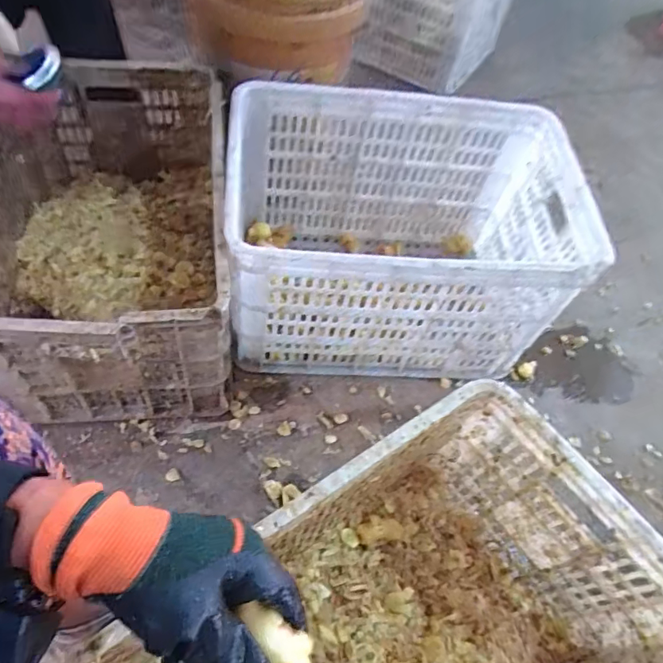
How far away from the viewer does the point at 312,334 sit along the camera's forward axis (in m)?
0.79

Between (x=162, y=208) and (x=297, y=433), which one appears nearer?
(x=297, y=433)

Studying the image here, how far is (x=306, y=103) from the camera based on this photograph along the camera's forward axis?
869 millimetres

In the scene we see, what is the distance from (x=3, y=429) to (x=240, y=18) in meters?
0.79

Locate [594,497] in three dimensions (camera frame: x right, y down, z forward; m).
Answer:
(0.272, 0.177, 0.519)

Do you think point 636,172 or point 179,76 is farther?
point 636,172

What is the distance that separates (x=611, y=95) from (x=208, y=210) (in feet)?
4.06

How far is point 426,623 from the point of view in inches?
23.43

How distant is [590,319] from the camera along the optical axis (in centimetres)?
105.1

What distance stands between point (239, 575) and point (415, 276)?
52.1cm

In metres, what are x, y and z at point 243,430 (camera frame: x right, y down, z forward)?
(-0.146, 0.163, 0.782)

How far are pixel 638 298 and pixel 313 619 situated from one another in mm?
936

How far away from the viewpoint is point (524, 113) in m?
0.93

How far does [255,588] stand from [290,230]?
0.90m

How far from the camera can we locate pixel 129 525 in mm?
219

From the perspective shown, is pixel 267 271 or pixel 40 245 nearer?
pixel 267 271

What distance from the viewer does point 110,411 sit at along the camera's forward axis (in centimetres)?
73.4

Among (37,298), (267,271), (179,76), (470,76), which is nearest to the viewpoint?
(267,271)

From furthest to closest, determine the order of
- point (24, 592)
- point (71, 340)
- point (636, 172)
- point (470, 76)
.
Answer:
point (470, 76) → point (636, 172) → point (71, 340) → point (24, 592)

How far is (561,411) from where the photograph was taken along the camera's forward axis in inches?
36.01

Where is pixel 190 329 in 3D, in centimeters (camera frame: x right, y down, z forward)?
(-17.4, 0.2, 60.3)

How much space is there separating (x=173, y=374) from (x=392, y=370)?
388mm

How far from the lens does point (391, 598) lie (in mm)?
610
